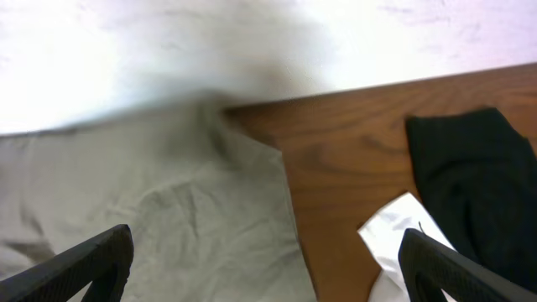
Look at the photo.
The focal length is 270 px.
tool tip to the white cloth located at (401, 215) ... 9.8in
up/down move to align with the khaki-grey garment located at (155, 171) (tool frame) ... 2.9in down
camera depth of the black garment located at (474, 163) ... 12.5in
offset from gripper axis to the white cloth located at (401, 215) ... 5.7in right, 4.5in down
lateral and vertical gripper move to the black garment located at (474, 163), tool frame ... 9.6in right, 3.0in down
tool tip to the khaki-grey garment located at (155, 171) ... 9.1in
